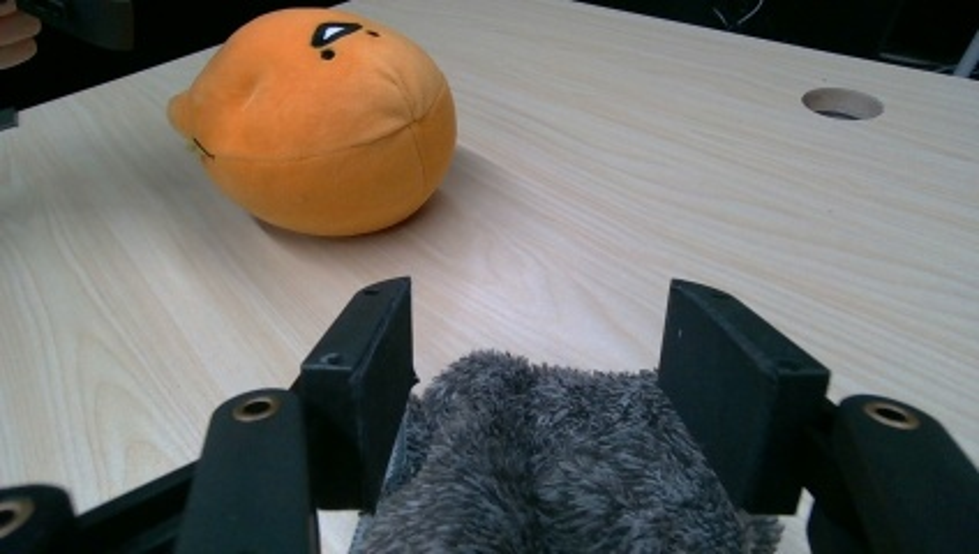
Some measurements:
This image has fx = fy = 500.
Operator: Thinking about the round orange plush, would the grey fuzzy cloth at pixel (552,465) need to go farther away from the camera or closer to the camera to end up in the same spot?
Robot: farther
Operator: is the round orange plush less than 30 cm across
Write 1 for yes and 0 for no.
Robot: 1
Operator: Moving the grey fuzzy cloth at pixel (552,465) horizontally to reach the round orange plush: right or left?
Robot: left
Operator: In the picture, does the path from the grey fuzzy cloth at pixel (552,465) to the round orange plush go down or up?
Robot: up
